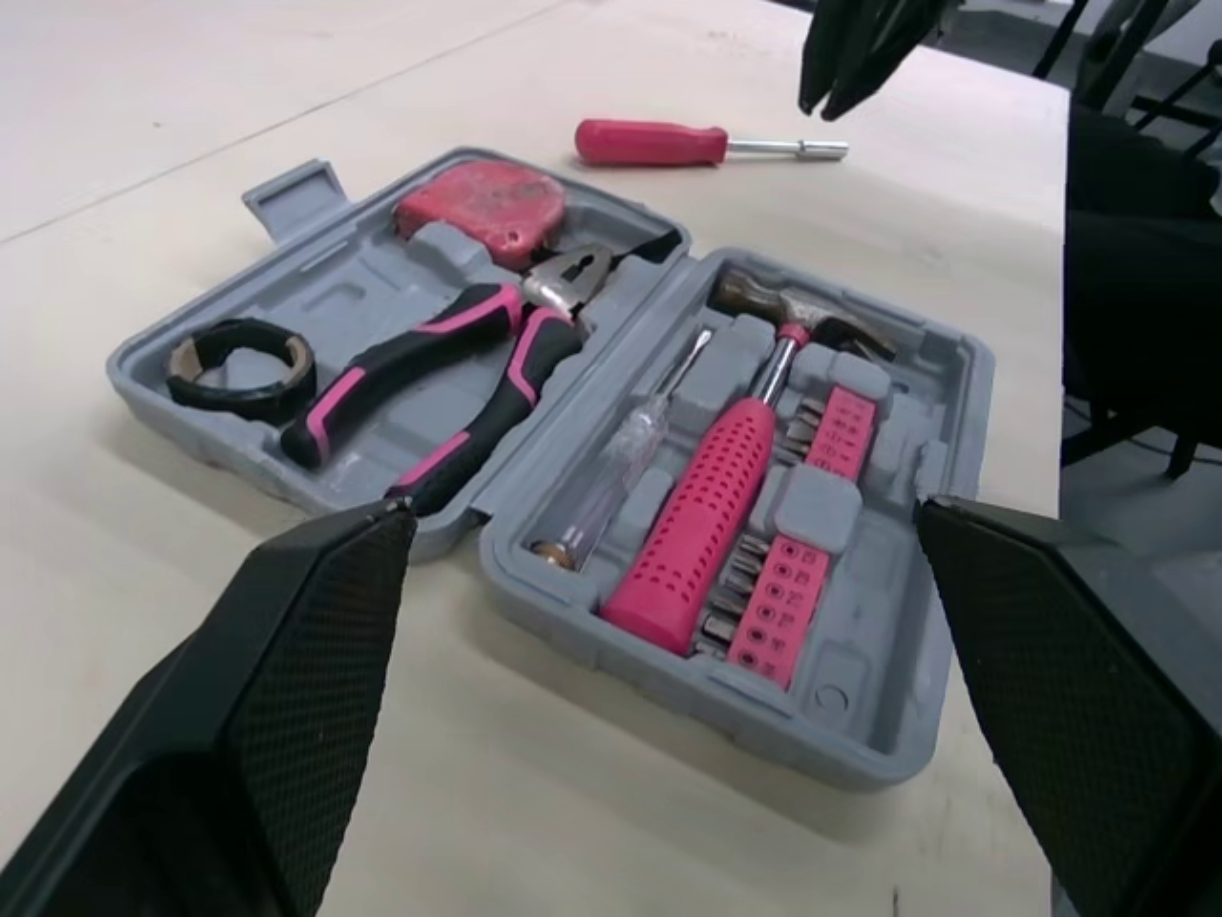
**Were the black tape roll seen at (273, 402) swapped with the hammer seen at (655, 602), would the black tape roll seen at (273, 402) move toward the right side of the frame?**
yes

**Suppose an object were set at the exact midpoint of the black tape roll seen at (273, 402) and the hammer seen at (655, 602). Would it show up left of the black tape roll seen at (273, 402) in the image?**
no

**Scanning this photo from top to bottom, which do you reach first, the black tape roll seen at (273, 402) or the hammer seen at (655, 602)?**
the black tape roll

